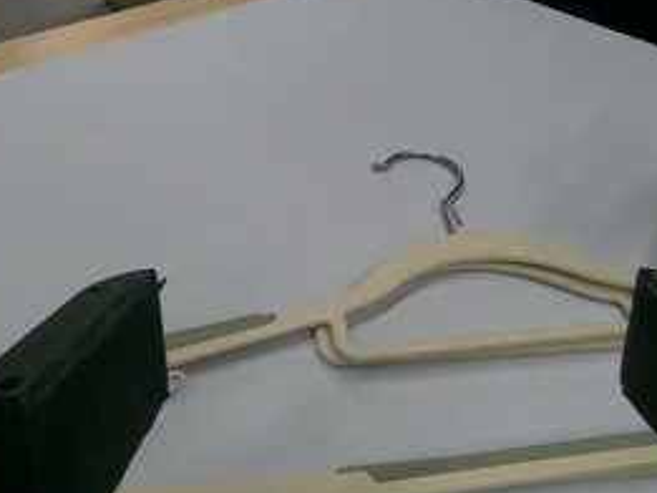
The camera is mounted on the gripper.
Can you estimate how far the surface at (109, 187) is from the surface at (112, 134)?
a: 18.2 centimetres b: 5.4 centimetres c: 9.9 centimetres d: 33.4 centimetres
=> b
Find the distance between the surface at (112, 134) and the camera.
a: 34.1 centimetres b: 64.2 centimetres
=> a
Which is nearer to the camera, would you say: the surface at (325, 64) or the surface at (49, 393)?
a: the surface at (325, 64) b: the surface at (49, 393)
=> b
